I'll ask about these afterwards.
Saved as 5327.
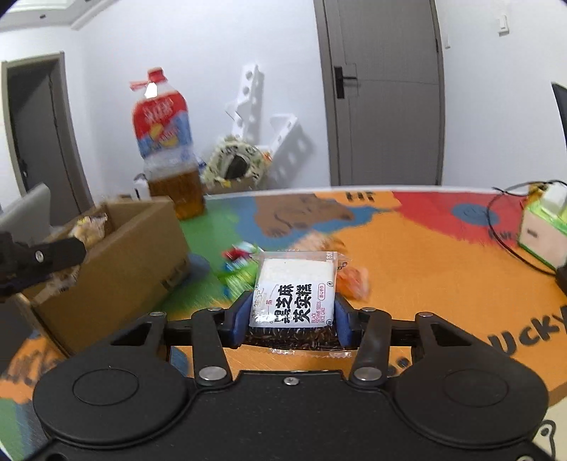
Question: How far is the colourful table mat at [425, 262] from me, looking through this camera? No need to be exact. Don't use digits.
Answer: Two hundred eighty-seven millimetres

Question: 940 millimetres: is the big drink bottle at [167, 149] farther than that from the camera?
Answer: No

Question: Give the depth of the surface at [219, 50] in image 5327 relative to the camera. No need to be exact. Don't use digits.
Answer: One thousand five hundred thirty millimetres

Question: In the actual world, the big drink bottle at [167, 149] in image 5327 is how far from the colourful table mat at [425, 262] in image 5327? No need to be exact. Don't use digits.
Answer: Four hundred thirty-eight millimetres

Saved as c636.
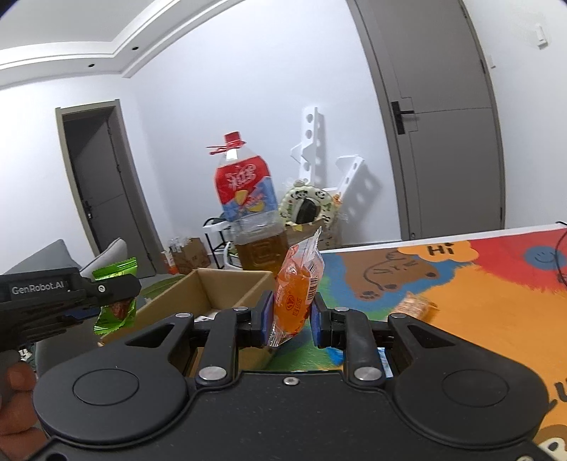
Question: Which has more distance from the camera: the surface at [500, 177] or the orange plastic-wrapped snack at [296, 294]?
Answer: The surface at [500, 177]

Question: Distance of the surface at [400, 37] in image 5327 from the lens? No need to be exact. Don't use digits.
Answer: One thousand three hundred twelve millimetres

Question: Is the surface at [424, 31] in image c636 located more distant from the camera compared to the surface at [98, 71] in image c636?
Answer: No

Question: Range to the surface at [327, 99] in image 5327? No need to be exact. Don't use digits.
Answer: One thousand six hundred thirty-four millimetres

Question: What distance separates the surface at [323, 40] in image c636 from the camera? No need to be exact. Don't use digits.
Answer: One thousand five hundred six millimetres

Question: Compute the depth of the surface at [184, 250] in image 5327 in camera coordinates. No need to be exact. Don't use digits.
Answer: Two hundred ninety-nine millimetres

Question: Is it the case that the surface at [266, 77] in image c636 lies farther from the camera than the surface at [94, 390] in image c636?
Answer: Yes

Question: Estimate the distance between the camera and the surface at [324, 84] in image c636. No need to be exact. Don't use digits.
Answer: One thousand six hundred forty-eight millimetres

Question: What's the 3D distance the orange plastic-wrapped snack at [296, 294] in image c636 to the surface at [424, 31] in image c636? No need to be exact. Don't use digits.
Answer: Two thousand five millimetres

